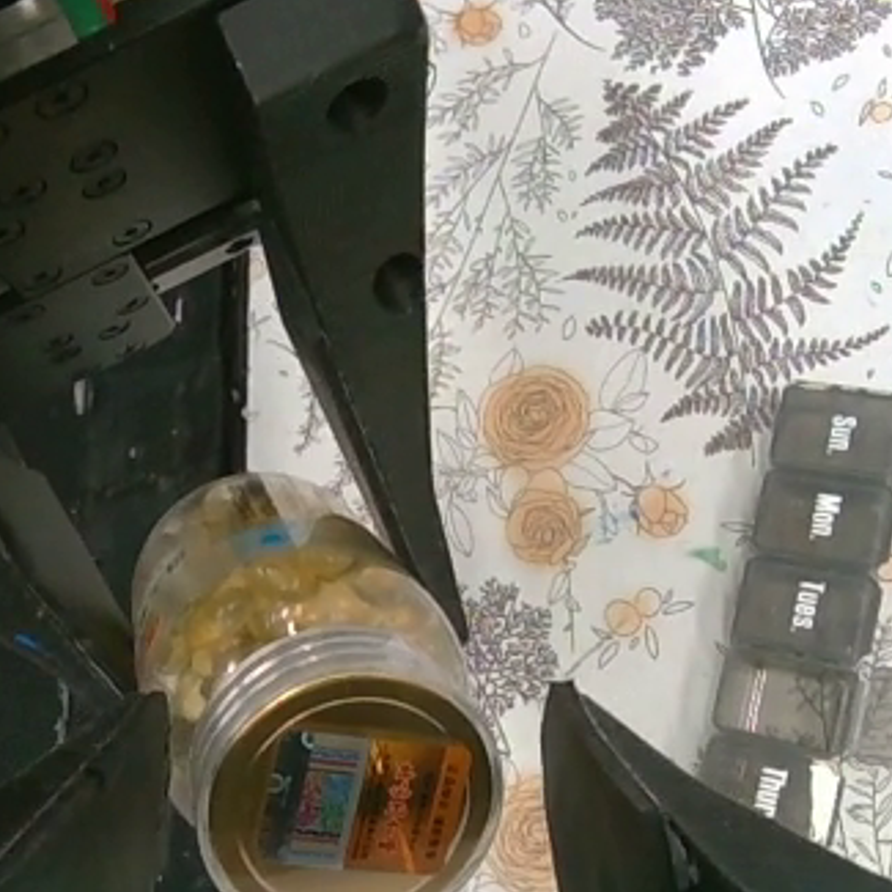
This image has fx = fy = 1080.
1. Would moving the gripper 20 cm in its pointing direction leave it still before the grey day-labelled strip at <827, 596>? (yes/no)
No
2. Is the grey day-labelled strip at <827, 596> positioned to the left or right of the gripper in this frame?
Right, that's it.
